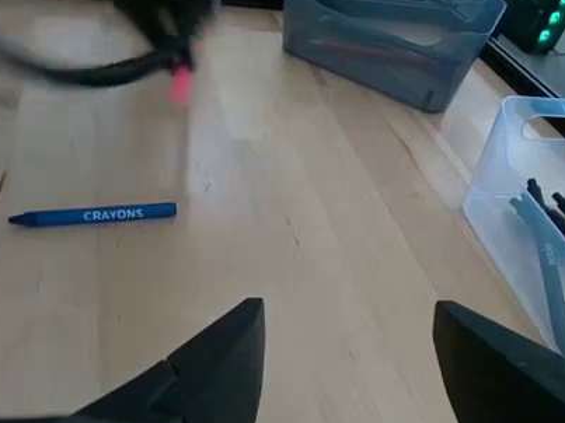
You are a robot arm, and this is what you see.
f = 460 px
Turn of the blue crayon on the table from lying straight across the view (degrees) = 15
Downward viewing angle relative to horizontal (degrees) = 43
